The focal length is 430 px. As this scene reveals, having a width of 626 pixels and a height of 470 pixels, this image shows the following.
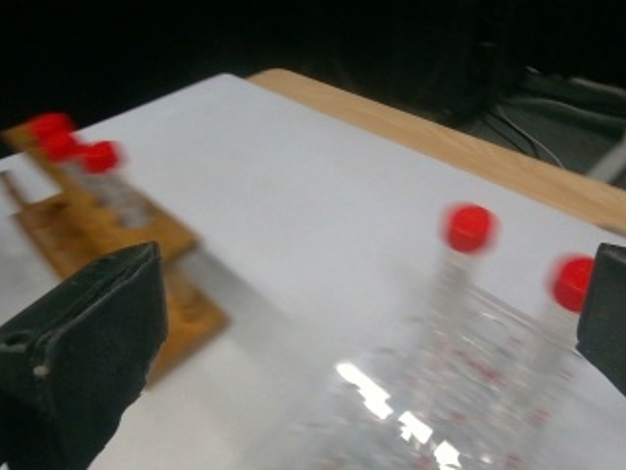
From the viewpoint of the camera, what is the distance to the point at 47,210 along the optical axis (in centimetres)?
39.5

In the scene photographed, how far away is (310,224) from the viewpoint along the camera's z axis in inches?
14.76

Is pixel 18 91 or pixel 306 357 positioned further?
pixel 18 91

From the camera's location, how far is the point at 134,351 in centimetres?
7.6

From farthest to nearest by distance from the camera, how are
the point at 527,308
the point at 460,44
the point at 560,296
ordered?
the point at 460,44 → the point at 527,308 → the point at 560,296

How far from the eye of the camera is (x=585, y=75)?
1824mm

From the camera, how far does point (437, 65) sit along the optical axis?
144.3cm

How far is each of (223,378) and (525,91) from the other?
6.438 ft

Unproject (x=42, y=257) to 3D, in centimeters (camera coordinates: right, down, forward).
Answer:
(-22.2, 1.8, 35.4)

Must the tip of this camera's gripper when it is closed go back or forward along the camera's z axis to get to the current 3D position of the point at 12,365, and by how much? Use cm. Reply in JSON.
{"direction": "back", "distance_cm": 5.7}

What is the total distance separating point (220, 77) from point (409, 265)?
17.90 inches

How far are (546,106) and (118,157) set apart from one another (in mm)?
1917

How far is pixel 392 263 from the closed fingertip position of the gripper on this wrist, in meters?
0.23

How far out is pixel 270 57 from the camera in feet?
4.43

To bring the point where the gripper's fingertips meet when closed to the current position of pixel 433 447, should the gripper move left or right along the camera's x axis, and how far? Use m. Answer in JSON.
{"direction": "right", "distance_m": 0.052}

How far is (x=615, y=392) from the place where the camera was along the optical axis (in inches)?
9.51

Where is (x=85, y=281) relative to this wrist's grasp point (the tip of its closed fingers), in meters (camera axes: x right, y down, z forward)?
(-0.051, 0.001, -0.040)

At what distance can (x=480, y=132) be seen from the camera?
164.2cm

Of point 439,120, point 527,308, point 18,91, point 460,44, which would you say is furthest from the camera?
point 439,120

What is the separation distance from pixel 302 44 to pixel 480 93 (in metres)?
0.69

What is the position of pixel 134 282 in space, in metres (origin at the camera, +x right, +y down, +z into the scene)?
(-0.031, 0.008, 0.075)

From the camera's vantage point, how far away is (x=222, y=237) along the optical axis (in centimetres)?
37.1

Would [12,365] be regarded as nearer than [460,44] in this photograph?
Yes

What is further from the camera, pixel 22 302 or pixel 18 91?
pixel 18 91

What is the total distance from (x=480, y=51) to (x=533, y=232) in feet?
4.56

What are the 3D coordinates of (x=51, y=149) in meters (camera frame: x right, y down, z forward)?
(-0.148, -0.048, 0.245)

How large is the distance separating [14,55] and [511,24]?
1.47m
